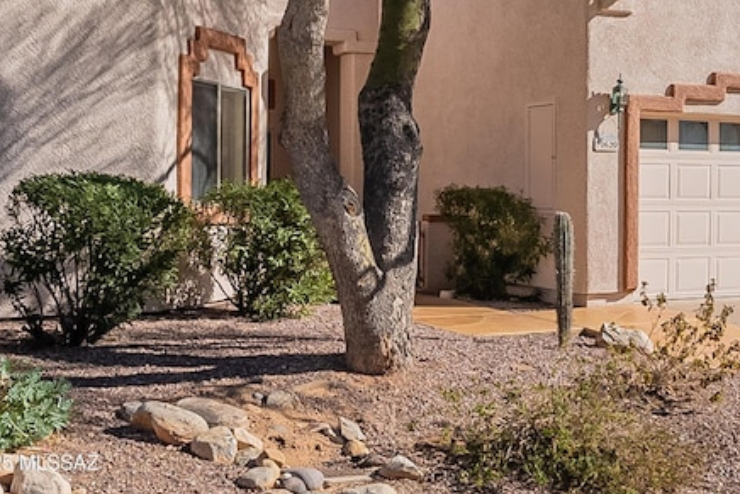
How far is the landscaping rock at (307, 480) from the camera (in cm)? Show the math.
Opposite edges: (285, 475), (323, 475)
True span ≈ 18.8 cm
Span in the image = 323 − 285 = 38 px
Focal length ≈ 1060 px
Distance = focal length × true span ÷ span in the image = 1060 × 18.8 ÷ 38 = 524.4 cm
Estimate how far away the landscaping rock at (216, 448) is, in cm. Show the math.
Opposite edges: (188, 445), (237, 445)
True span ≈ 24.9 cm
Span in the image = 237 − 188 = 49 px
Distance = focal length × true span ÷ span in the image = 1060 × 24.9 ÷ 49 = 538.7 cm
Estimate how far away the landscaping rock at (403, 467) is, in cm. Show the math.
Opposite edges: (377, 471), (423, 473)
True span ≈ 23.7 cm
Span in the image = √((423 − 377)² + (473 − 471)²) = 46 px
Distance = focal length × true span ÷ span in the image = 1060 × 23.7 ÷ 46 = 546.1 cm
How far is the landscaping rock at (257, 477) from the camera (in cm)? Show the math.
Opposite edges: (236, 486), (280, 469)
True span ≈ 22.3 cm
Span in the image = √((280 − 236)² + (486 − 469)²) = 47 px
Distance = focal length × true span ÷ span in the image = 1060 × 22.3 ÷ 47 = 502.9 cm
